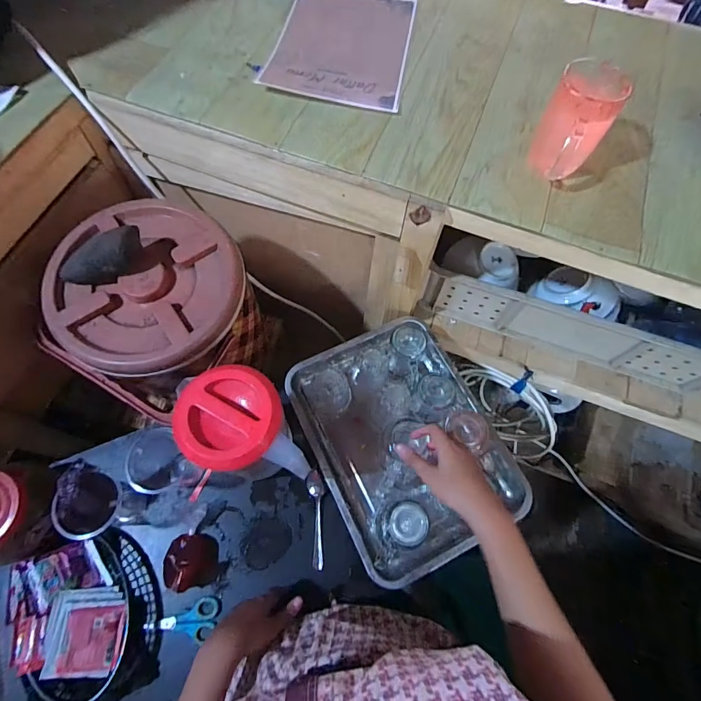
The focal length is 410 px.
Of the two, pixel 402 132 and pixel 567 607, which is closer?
pixel 402 132

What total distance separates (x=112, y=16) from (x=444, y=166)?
2.284 feet

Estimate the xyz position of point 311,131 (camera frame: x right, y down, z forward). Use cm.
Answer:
(-5.6, -31.6, 58.5)

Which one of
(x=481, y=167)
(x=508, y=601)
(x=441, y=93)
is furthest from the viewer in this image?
(x=441, y=93)

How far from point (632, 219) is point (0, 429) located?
100.1 centimetres

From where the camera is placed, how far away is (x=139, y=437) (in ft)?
2.317

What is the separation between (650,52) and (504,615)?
85.7cm

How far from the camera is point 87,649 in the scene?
525 mm

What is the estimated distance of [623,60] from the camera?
2.156ft

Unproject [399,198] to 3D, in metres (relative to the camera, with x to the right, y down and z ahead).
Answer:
(0.066, -0.207, 0.552)

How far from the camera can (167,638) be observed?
57.6cm

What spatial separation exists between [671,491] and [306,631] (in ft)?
3.939

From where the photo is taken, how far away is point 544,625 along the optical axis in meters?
0.382

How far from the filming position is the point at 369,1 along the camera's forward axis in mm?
704

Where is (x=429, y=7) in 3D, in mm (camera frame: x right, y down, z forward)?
(136, -592, 701)

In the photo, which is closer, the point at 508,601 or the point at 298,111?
the point at 508,601

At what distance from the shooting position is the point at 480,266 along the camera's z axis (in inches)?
30.09

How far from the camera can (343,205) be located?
1.999 feet

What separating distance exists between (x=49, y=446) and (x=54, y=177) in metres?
0.474

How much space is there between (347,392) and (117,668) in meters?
0.503

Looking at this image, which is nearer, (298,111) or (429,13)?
(298,111)

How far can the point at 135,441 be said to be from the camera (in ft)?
2.278

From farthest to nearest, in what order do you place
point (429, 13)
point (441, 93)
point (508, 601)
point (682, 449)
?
point (682, 449) → point (429, 13) → point (441, 93) → point (508, 601)
